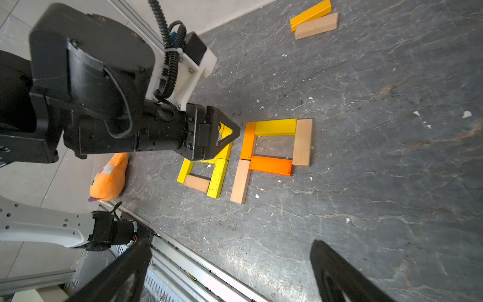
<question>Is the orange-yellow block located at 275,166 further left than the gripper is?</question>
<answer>No</answer>
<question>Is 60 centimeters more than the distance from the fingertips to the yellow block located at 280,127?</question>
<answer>Yes</answer>
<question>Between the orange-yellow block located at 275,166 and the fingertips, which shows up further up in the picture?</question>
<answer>The orange-yellow block located at 275,166</answer>
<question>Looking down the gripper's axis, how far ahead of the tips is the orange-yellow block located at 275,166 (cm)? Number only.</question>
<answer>23.1</answer>
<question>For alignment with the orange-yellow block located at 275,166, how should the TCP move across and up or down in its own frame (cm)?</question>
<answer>right by 8.4; down by 9.0</answer>
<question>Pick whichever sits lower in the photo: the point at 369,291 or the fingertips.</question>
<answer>The point at 369,291</answer>
